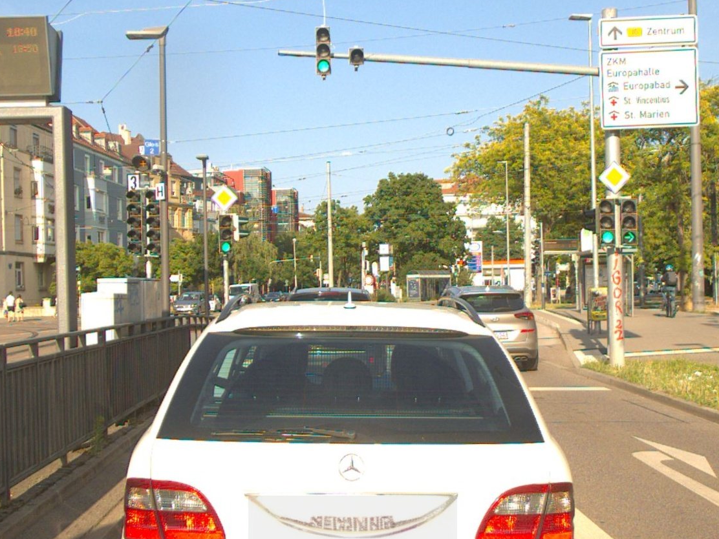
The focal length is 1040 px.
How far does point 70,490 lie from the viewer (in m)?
7.09

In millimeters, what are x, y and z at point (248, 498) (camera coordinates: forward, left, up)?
(3440, 367, -724)

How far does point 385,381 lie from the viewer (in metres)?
3.78

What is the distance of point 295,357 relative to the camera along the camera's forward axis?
146 inches

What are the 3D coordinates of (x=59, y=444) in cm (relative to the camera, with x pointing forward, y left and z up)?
(757, 219, -122)

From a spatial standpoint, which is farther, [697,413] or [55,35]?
[697,413]

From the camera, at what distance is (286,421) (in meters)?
3.55

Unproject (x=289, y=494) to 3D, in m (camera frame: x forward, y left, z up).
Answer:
(3.42, 0.23, -0.71)

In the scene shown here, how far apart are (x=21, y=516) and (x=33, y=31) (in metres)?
4.04

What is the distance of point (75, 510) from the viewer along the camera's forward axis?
6734 mm

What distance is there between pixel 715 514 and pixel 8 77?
6302 millimetres

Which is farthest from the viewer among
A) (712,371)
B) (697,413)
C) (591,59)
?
(591,59)

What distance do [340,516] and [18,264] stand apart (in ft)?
261

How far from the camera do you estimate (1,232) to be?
2976 inches

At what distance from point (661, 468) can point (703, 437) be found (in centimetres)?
227

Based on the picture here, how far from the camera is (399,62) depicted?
1933 cm

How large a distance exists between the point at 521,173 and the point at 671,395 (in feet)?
190

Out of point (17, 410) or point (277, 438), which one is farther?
point (17, 410)

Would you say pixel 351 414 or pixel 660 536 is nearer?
pixel 351 414

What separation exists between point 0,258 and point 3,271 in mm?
946

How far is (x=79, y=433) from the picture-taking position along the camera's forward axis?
8.11 metres

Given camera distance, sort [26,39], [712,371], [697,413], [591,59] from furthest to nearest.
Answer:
1. [591,59]
2. [712,371]
3. [697,413]
4. [26,39]

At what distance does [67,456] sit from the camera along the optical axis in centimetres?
771
